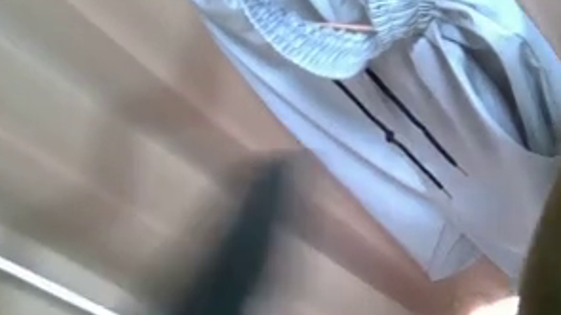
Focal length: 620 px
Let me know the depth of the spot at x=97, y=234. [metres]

approximately 0.687 metres

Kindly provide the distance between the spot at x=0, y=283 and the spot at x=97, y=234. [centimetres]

approximately 9.7 centimetres

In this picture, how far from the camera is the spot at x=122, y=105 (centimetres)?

approximately 67.5 centimetres

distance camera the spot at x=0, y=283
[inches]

approximately 25.4 inches

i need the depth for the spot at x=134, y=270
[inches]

approximately 28.2 inches

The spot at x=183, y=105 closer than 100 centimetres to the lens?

yes

